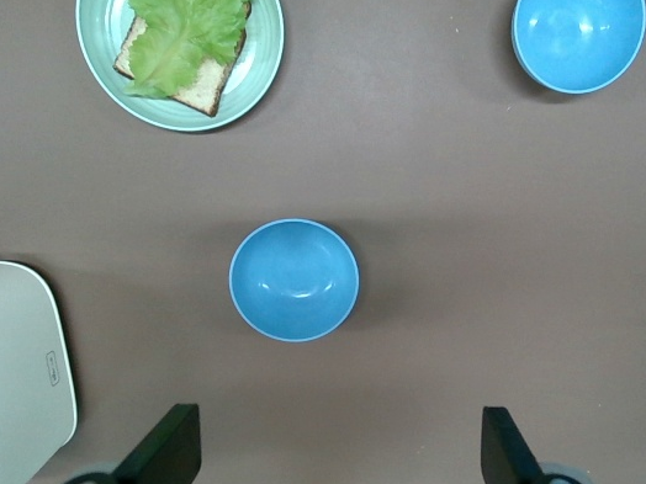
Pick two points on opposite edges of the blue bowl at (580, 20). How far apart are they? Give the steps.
Real span ≈ 12.8 cm
Edge pixels: (513, 20), (645, 20)
Span in the image = 645 - 513 = 132 px
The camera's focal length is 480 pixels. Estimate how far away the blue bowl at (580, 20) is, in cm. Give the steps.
Depth = focal length × real span / span in the image = 480 × 12.8 / 132 = 46.5 cm
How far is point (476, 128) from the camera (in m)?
0.531
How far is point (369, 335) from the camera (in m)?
0.575
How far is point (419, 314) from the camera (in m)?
0.573
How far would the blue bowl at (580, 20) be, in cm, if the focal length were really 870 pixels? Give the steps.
Depth = focal length × real span / span in the image = 870 × 12.8 / 132 = 84.4 cm
